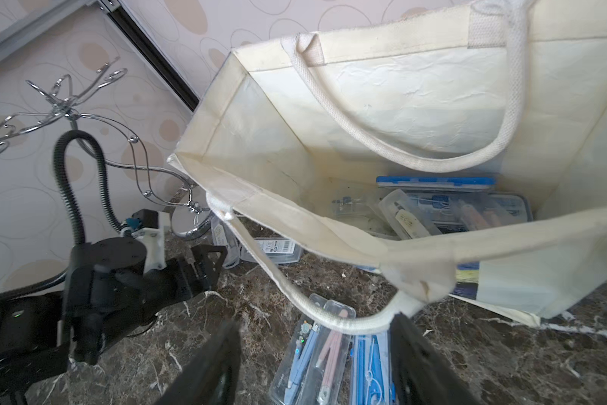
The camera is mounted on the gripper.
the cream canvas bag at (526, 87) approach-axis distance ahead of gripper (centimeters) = 14.2
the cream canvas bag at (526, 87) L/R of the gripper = right
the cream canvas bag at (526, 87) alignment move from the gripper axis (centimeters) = right 16.0 and up 6.3
